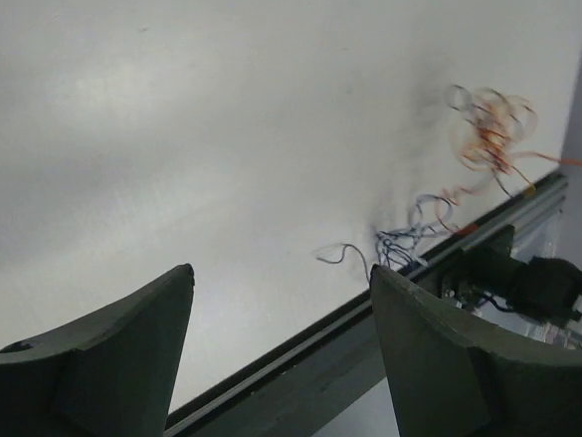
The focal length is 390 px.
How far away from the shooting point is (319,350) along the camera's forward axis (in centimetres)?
44.2

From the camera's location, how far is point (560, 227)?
78.8cm

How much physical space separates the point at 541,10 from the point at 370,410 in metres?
0.583

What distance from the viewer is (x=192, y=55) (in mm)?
263

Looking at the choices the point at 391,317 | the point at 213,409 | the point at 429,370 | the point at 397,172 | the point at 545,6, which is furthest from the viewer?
the point at 545,6

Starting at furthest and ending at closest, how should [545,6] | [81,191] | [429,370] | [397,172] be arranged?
[545,6] > [397,172] > [81,191] > [429,370]

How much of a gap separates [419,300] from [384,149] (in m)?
0.323

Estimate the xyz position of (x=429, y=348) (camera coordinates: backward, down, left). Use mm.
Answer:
(-91, 30, -32)

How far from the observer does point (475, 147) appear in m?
0.513

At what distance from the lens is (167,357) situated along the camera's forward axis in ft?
0.387

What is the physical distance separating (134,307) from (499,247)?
65.6 centimetres

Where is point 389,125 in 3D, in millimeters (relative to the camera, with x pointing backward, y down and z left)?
(-402, -94, -101)

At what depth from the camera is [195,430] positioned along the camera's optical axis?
1.198 feet

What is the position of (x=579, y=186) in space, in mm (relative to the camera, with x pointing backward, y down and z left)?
(-732, -60, -540)

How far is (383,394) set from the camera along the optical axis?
56.1 centimetres

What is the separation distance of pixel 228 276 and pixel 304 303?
105 millimetres

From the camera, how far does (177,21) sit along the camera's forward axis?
0.251 meters

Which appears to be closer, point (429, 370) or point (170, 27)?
point (429, 370)

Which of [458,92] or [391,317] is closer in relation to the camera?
[391,317]

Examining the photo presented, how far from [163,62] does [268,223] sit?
15.3cm

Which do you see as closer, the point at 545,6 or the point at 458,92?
the point at 458,92

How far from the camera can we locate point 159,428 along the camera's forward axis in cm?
11.1

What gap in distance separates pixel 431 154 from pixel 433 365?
0.408 m
